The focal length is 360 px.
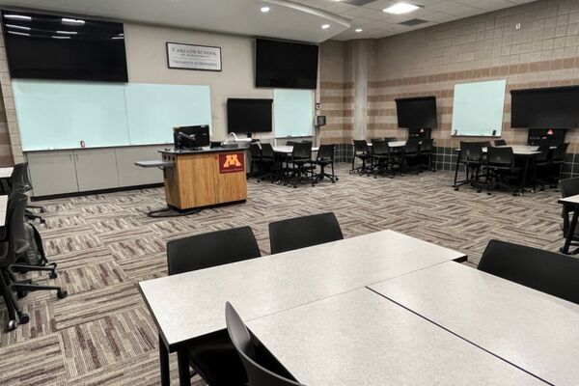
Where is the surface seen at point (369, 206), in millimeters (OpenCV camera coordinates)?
(1272, 208, 5750)

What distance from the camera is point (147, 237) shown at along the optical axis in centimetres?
435

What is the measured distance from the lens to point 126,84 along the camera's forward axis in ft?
23.2

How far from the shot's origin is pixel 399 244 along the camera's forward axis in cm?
188

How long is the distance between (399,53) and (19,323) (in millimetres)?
9999

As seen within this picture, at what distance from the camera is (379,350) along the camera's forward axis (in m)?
1.00

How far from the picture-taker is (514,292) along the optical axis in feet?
4.42

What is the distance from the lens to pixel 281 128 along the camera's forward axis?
9.38m

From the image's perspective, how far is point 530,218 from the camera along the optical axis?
15.9 feet

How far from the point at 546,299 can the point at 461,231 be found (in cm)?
334

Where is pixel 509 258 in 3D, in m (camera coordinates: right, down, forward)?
(0.97, 0.29, 1.60)

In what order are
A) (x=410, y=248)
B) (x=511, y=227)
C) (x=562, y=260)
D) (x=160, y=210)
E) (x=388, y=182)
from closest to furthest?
(x=562, y=260) < (x=410, y=248) < (x=511, y=227) < (x=160, y=210) < (x=388, y=182)

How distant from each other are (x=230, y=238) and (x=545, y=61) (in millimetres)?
7952

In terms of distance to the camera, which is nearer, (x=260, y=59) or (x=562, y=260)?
(x=562, y=260)

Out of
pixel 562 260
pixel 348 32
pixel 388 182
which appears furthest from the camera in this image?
pixel 348 32

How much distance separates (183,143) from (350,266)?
442cm

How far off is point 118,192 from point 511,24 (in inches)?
346

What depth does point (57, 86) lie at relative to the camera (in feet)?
21.2

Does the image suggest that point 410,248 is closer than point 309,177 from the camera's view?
Yes

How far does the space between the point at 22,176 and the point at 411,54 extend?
8981 millimetres

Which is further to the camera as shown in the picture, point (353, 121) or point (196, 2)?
point (353, 121)

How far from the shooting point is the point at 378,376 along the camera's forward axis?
89 cm

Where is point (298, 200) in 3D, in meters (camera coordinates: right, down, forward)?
(0.16, 0.12, 6.18)
